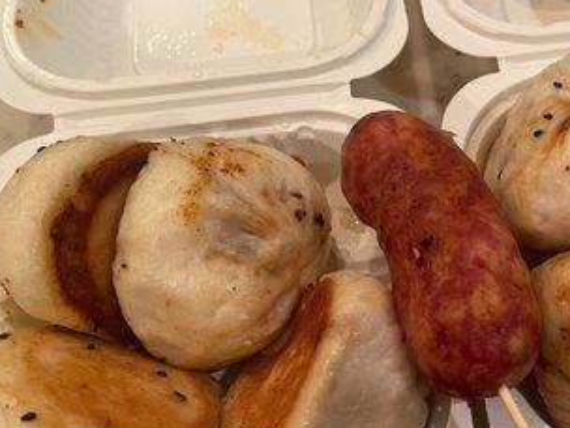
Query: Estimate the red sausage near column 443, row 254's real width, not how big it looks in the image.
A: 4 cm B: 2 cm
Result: A
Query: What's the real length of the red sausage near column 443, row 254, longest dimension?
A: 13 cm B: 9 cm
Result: B
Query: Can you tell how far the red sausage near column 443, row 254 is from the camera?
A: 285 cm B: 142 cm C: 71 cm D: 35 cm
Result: D
